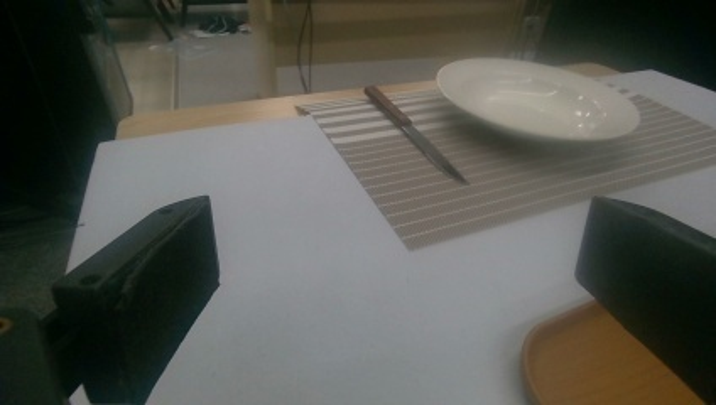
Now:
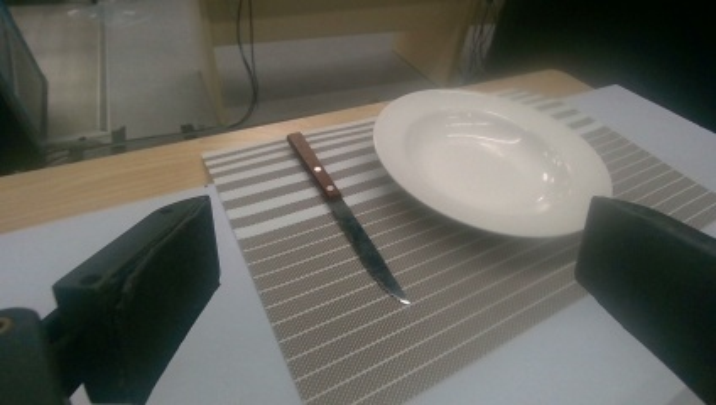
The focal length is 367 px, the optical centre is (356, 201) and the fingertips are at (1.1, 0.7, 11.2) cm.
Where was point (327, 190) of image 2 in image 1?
[401, 119]
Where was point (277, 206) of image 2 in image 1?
[362, 128]
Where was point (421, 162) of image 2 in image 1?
[476, 102]
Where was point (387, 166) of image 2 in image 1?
[449, 97]
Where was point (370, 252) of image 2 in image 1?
[436, 153]
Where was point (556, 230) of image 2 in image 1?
[592, 137]
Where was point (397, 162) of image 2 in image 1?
[457, 97]
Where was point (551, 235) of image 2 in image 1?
[588, 140]
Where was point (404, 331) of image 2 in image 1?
[470, 198]
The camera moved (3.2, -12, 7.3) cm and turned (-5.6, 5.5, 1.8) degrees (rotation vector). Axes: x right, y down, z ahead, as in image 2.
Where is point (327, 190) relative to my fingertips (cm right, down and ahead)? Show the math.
In image 1: (401, 119)
Lens distortion: small
Corrected for the turn = (401, 119) rotated by (5.6, -5.5, -1.8) degrees = (363, 80)
Parallax in y = 80 - 190 = -110 px
Pixels from centre = 80 - 201 = -121 px
Depth = (focal length * move down - pixels from centre * move ahead) / parallax = (367 * (-12) - (-121) * 7.3) / (-110) = (-4404 - (-883.3)) / (-110) = -3520.7 / (-110) = 32.0 cm
Right of the camera = (x - centre x) * depth / focal length = (327 - 356) * 32.0 / 367 = -2.5 cm
Down from the camera = (y - centre y) * depth / focal length = (190 - 201) * 32.0 / 367 = -1.0 cm
From the fingertips = (right, down, depth) - fingertips = (-2.5, -1.0, 32.0) - (1.1, 0.7, 11.2) = (-3.6, -1.7, 20.8) cm
Between the fingers? no
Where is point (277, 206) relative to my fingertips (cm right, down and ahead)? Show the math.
In image 1: (362, 128)
Lens distortion: small
Corrected for the turn = (362, 128) rotated by (5.6, -5.5, -1.8) degrees = (323, 90)
Parallax in y = 90 - 206 = -116 px
Pixels from centre = 90 - 201 = -111 px
Depth = (focal length * move down - pixels from centre * move ahead) / parallax = (367 * (-12) - (-111) * 7.3) / (-116) = (-4404 - (-810.3)) / (-116) = -3593.7 / (-116) = 31.0 cm
Right of the camera = (x - centre x) * depth / focal length = (277 - 356) * 31.0 / 367 = -6.7 cm
Down from the camera = (y - centre y) * depth / focal length = (206 - 201) * 31.0 / 367 = 0.4 cm
From the fingertips = (right, down, depth) - fingertips = (-6.7, 0.4, 31.0) - (1.1, 0.7, 11.2) = (-7.8, -0.3, 19.8) cm
Between the fingers? no
